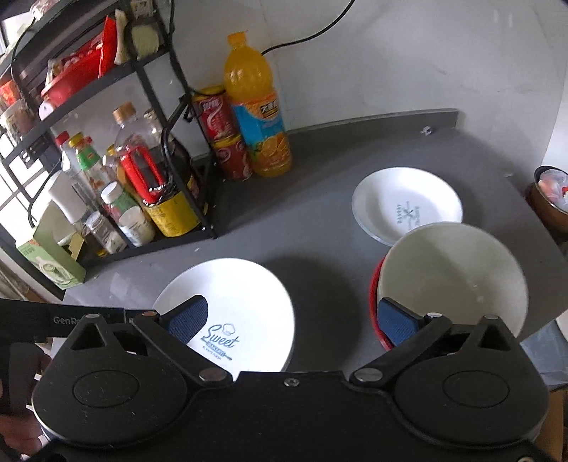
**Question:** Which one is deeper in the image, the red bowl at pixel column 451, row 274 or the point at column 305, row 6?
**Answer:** the point at column 305, row 6

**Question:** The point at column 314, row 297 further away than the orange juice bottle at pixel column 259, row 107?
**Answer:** no

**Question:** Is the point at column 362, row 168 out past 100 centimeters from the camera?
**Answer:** no

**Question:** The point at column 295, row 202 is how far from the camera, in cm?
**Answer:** 47.8 centimeters.

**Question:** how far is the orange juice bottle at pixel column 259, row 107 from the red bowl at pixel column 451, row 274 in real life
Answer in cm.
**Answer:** They're about 38.6 centimeters apart.

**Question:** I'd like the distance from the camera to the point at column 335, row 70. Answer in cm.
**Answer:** Somewhere near 46.0 centimeters.

